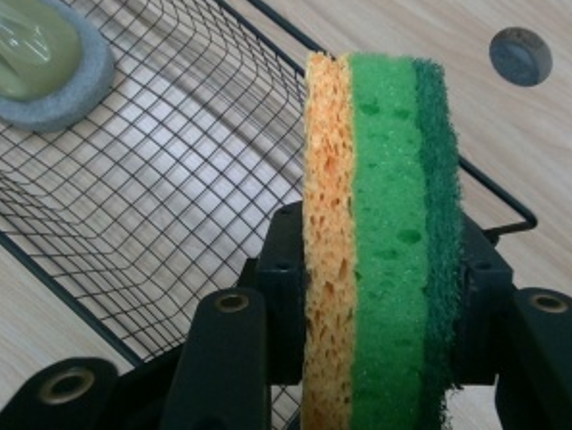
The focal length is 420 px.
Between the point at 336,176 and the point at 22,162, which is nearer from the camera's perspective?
the point at 336,176

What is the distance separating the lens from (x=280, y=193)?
10.63 inches

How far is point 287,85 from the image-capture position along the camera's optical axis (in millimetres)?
284

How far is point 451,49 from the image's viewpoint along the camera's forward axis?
0.292 metres

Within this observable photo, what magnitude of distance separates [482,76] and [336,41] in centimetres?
10.9

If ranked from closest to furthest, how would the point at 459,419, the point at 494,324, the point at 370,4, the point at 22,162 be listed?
the point at 494,324 < the point at 459,419 < the point at 22,162 < the point at 370,4

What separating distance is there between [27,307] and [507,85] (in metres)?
0.343

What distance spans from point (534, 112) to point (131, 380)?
1.025ft

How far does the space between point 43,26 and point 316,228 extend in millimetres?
244

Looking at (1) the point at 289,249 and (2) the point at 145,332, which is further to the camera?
(2) the point at 145,332

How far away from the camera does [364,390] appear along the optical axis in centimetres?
7.3

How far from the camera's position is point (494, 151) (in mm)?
277

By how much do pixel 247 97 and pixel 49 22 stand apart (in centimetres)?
11.7

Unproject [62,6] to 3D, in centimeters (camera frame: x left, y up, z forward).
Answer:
(13.6, 12.8, 26.9)

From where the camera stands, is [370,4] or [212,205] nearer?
[212,205]

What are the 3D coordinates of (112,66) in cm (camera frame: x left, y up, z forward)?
(10.9, 9.4, 27.5)

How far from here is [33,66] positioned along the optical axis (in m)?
0.244

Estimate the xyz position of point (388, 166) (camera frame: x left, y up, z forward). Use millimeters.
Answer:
(-19, 9, 75)

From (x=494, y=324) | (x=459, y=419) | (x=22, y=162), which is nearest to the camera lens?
(x=494, y=324)

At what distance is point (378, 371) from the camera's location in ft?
0.238

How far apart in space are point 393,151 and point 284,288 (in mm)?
32

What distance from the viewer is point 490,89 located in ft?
0.940

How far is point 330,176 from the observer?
7.7 centimetres
